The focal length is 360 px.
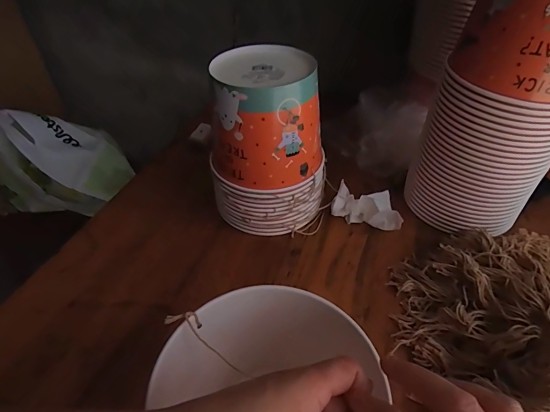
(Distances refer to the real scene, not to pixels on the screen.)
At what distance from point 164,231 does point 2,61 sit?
0.841 meters

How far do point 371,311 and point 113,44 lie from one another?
3.049 ft

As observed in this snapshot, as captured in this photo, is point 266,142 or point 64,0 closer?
point 266,142

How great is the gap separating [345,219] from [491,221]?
20.6 centimetres

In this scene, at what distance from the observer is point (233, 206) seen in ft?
1.639

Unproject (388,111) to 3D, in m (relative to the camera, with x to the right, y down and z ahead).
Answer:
(0.191, -0.159, 0.609)

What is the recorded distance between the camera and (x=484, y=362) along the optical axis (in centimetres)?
36.3

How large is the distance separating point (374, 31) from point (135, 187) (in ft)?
1.844

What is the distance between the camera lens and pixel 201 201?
1.870ft

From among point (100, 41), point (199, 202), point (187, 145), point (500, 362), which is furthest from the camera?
point (100, 41)

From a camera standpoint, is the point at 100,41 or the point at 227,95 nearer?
the point at 227,95

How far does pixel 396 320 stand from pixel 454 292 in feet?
0.249

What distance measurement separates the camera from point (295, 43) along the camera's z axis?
774mm

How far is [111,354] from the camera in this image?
41.2 centimetres

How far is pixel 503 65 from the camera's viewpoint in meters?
0.371

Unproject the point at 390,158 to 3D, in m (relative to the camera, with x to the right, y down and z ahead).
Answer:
(0.186, -0.077, 0.584)

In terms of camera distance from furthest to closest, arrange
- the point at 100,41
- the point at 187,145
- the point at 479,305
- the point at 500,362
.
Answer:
the point at 100,41 > the point at 187,145 > the point at 479,305 > the point at 500,362

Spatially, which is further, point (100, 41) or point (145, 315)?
point (100, 41)

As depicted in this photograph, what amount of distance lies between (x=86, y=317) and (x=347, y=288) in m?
0.323

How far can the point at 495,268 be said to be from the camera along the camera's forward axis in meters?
0.409

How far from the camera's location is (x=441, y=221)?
525 millimetres

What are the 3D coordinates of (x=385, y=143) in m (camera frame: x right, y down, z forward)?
(0.178, -0.101, 0.582)

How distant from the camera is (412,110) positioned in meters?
0.567
